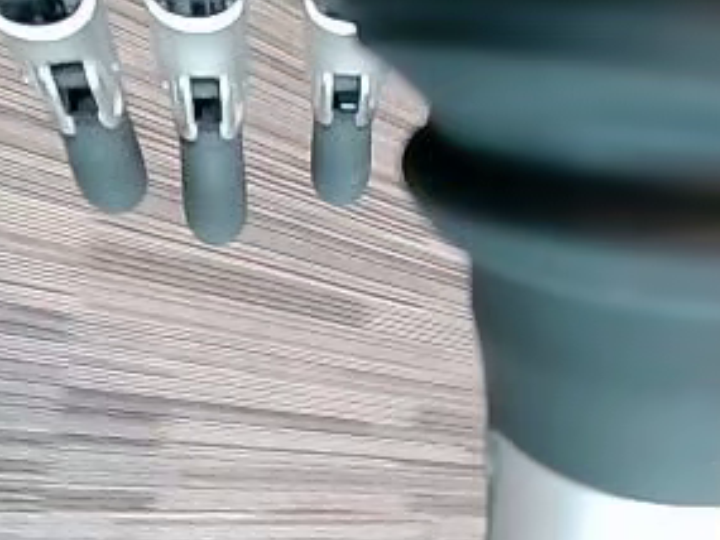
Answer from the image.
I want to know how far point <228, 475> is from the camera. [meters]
0.672 m

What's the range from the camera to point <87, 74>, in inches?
5.1 in

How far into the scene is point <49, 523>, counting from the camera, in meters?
0.558 m

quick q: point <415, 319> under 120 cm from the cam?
yes

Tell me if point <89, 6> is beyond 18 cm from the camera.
no

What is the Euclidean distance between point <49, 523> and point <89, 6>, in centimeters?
53.8 cm

